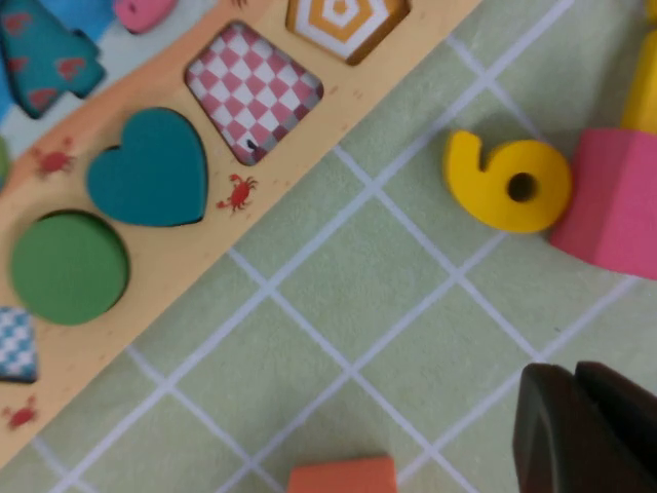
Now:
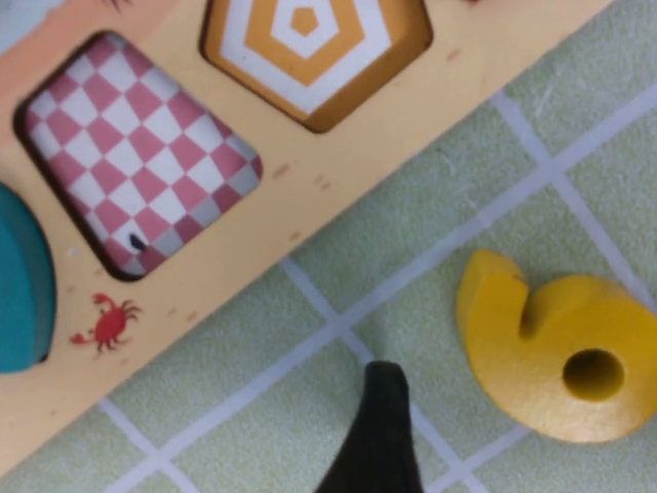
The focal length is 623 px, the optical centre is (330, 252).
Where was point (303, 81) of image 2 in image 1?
[342, 40]
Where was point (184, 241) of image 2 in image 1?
[278, 140]
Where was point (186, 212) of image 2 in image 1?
[279, 123]
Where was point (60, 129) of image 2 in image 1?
[206, 81]
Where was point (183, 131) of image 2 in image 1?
[275, 75]
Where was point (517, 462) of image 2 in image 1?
[490, 265]
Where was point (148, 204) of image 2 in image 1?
[257, 121]
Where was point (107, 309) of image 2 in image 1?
[237, 184]
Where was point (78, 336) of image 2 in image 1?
[221, 202]
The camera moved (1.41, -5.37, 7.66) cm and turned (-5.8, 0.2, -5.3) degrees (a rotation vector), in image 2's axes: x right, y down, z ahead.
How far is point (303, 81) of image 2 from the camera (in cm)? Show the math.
Same point in image 1: (342, 40)
Lens distortion: small
Without the rotation = (342, 40) rotated by (5.8, -0.2, 5.3) degrees = (364, -31)
Shift in y = -31 − 81 = -112 px
Pixels from centre = -31 − 252 = -283 px
Depth = (focal length × move down − pixels from centre × move ahead) / shift = (623 × (-5.37) − (-283) × 7.66) / (-112) = (-3345.51 − (-2167.78)) / (-112) = -1177.73 / (-112) = 10.5 cm
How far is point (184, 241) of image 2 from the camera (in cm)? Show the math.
Same point in image 1: (278, 140)
Lens distortion: small
Without the rotation = (278, 140) rotated by (5.8, -0.2, 5.3) degrees = (288, 69)
Shift in y = 69 − 241 = -172 px
Pixels from centre = 69 − 252 = -183 px
Depth = (focal length × move down − pixels from centre × move ahead) / shift = (623 × (-5.37) − (-183) × 7.66) / (-172) = (-3345.51 − (-1401.78)) / (-172) = -1943.73 / (-172) = 11.3 cm
